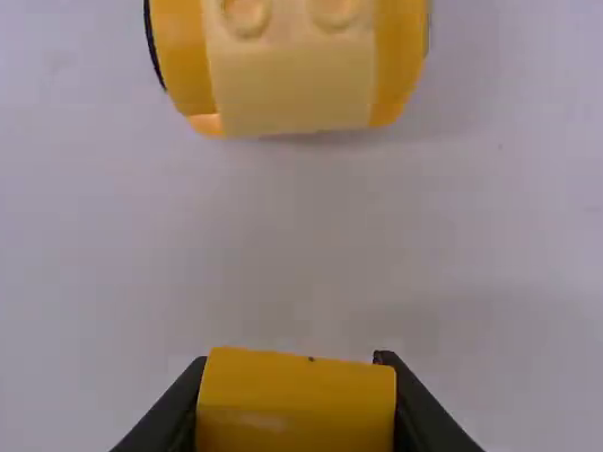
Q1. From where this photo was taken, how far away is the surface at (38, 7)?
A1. Its depth is about 4.4 in.

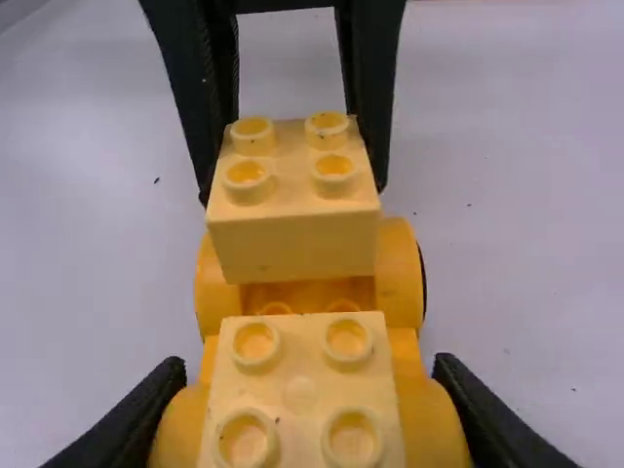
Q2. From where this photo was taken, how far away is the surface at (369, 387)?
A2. Its depth is about 2.6 in.

